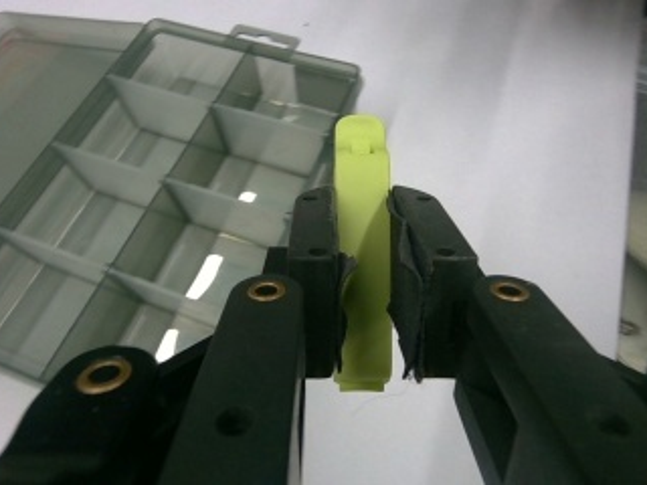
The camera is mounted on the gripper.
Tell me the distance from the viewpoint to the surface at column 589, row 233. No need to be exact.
around 226 mm
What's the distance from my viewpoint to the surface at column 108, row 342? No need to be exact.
around 196 mm
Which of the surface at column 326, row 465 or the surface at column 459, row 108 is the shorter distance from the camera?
the surface at column 326, row 465
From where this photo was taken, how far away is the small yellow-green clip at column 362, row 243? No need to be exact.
around 96 mm
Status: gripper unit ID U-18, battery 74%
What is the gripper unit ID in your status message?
It is U-18.
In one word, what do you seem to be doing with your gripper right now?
Grasping
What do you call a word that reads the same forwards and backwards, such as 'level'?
It is called a palindrome.
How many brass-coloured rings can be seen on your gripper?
There are three brass-coloured rings in view.
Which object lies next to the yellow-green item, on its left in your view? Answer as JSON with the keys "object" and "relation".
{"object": "clear grey compartment box", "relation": "left of the yellow-green item"}
